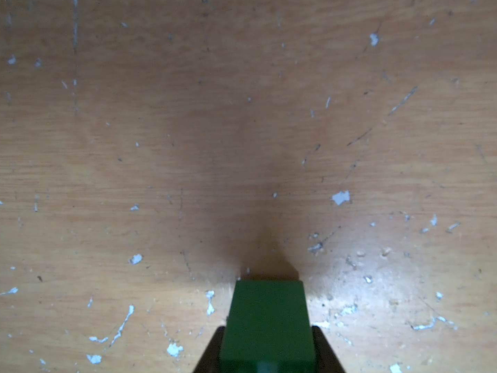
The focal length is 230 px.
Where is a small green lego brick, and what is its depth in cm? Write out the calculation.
Pixel: (268, 348)
Endpoints: (222, 345), (313, 345)
Apparent span = 313 − 222 = 91 px
True span ≈ 3.0 cm
Distance from the camera = focal length × true span ÷ apparent span = 230 × 3.0 ÷ 91 = 7.6 cm
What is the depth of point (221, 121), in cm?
9.5
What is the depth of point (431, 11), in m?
0.080
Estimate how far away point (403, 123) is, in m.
0.090
